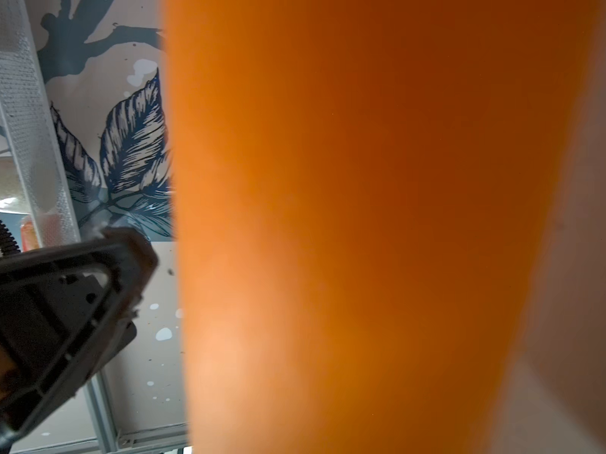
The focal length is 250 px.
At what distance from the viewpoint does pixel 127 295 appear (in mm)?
98

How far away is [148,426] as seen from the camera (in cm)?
6.5

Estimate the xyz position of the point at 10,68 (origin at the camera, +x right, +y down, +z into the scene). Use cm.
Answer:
(-29.7, -15.0, 23.7)

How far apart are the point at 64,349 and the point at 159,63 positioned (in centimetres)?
36.7

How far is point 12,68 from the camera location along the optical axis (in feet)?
0.783

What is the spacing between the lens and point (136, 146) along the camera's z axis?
367 mm

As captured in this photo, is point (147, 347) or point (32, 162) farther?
point (147, 347)

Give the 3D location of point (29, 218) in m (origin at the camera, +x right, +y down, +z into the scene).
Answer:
(-0.318, -0.009, 0.274)

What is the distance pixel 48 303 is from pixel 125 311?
0.133 feet

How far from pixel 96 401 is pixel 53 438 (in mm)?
150

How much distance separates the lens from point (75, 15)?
0.968 feet

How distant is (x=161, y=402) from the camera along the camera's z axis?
1.906ft

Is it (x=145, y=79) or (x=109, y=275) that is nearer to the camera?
(x=109, y=275)

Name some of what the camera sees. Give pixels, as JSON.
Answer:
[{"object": "paper", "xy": [354, 197]}]

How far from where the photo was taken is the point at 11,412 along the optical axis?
0.089m

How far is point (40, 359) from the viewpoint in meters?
0.098

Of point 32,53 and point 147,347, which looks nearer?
point 32,53

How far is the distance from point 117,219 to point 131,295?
0.380 metres
